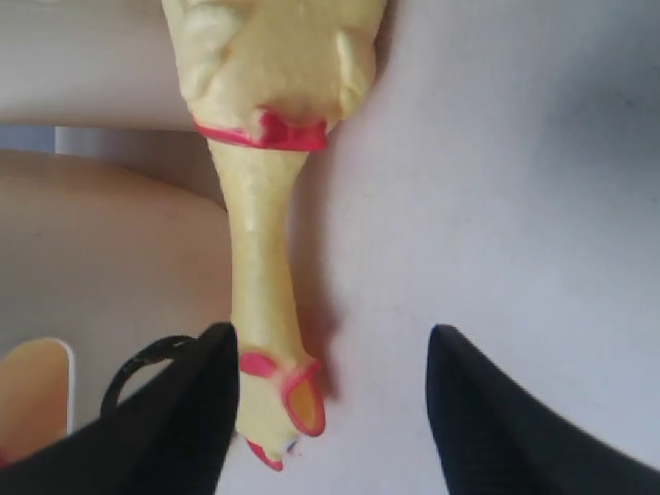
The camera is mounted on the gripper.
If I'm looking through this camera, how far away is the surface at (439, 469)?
19 centimeters
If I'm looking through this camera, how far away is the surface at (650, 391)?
14 centimeters
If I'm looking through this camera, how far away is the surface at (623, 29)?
14 centimeters
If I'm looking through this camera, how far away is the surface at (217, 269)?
23 centimeters
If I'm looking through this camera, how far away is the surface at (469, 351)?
10 centimeters
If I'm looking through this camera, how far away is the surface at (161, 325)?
21 centimeters
